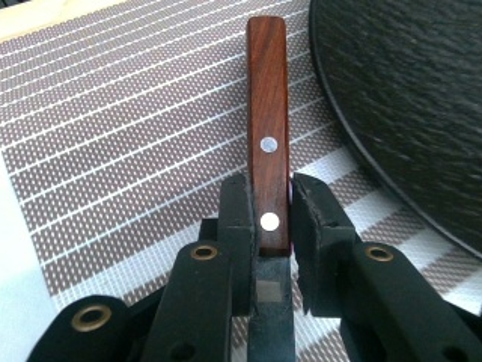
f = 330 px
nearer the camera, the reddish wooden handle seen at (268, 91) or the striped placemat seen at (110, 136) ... the reddish wooden handle
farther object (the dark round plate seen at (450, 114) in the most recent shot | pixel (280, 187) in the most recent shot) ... the dark round plate seen at (450, 114) in the most recent shot
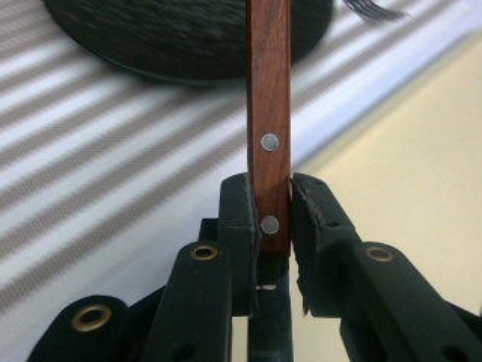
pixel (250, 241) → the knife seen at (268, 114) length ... 4.1cm
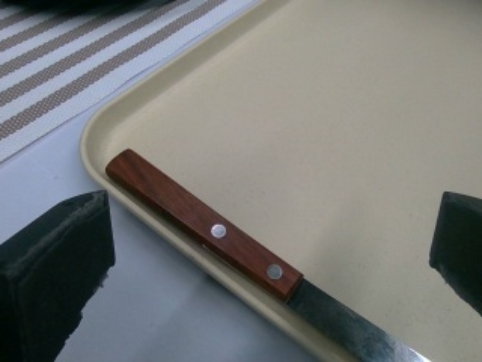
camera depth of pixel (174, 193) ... 14.3cm
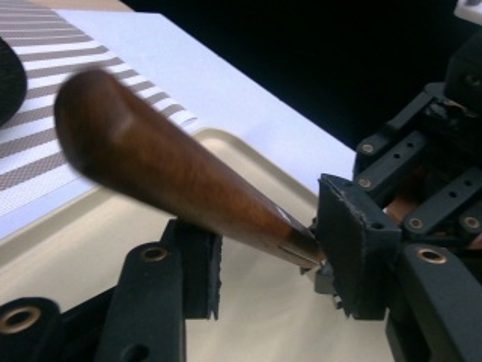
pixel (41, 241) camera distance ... 17.4cm
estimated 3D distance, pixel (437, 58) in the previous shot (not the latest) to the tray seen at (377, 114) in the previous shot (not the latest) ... 8.3cm
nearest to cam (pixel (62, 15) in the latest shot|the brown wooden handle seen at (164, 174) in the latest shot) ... the brown wooden handle seen at (164, 174) in the latest shot
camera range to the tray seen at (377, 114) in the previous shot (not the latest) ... 19.2cm
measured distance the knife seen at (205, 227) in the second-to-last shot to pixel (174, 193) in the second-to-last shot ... 2.1cm
